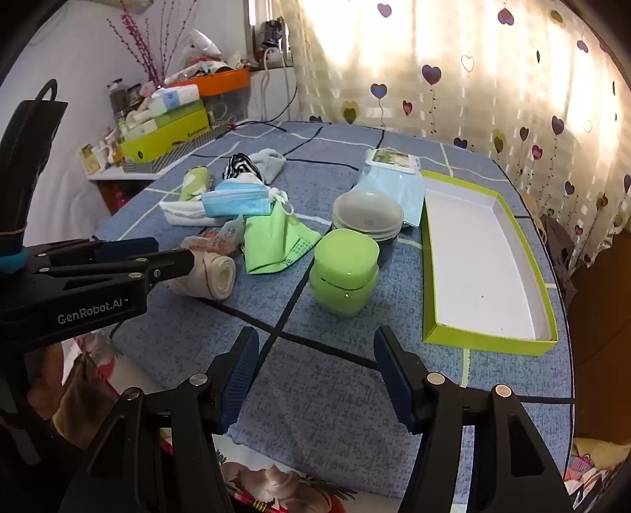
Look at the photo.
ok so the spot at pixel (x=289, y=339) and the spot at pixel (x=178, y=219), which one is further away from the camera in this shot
spot at pixel (x=178, y=219)
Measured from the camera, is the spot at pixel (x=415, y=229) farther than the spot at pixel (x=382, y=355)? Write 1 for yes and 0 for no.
1
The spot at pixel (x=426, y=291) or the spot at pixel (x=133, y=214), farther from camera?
spot at pixel (x=133, y=214)
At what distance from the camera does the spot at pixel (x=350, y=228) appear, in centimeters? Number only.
20.9
